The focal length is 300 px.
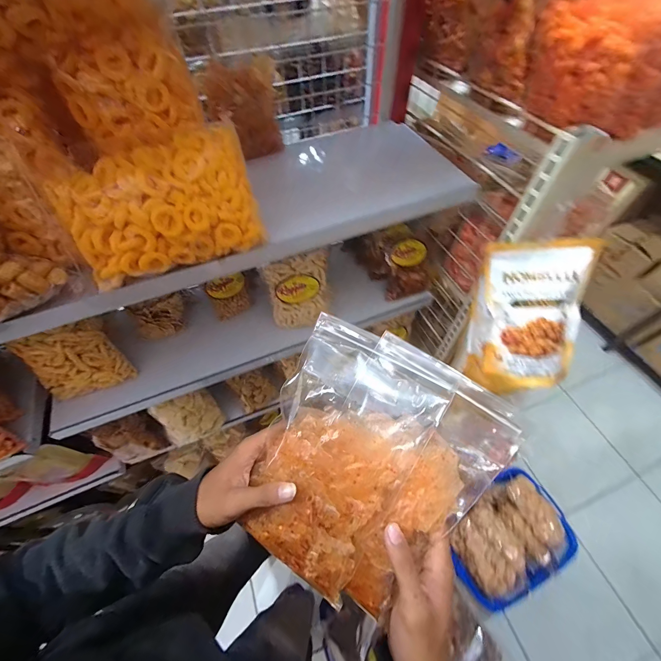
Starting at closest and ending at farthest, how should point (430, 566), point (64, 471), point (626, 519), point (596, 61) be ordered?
point (430, 566)
point (596, 61)
point (64, 471)
point (626, 519)

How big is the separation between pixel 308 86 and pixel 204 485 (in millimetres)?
736

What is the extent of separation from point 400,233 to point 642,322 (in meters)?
1.536

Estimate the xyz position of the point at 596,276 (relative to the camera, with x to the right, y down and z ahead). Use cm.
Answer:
(141.7, -28.6, 158.7)

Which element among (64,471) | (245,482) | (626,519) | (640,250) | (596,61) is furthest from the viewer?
(640,250)

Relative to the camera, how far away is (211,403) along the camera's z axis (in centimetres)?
82.8

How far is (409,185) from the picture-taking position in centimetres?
72.2

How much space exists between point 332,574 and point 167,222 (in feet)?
1.342

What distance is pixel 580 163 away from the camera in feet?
1.344

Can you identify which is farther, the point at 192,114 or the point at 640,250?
the point at 640,250

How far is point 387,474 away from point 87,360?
0.621 m

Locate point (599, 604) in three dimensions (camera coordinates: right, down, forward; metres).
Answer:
(1.012, 1.031, 1.119)

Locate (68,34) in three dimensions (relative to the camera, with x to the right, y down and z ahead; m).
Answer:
(-0.268, -0.304, 0.305)

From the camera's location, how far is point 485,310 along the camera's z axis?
0.561m

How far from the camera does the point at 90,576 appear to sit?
0.942 feet

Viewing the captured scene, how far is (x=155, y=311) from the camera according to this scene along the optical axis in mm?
666

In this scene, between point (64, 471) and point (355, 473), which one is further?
point (64, 471)

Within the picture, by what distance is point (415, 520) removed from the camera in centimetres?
26.0

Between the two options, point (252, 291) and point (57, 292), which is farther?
point (252, 291)

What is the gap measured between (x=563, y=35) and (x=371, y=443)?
48.3cm

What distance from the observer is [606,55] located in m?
0.315

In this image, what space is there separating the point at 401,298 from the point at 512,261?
27.9 cm

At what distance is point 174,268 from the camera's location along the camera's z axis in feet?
1.306
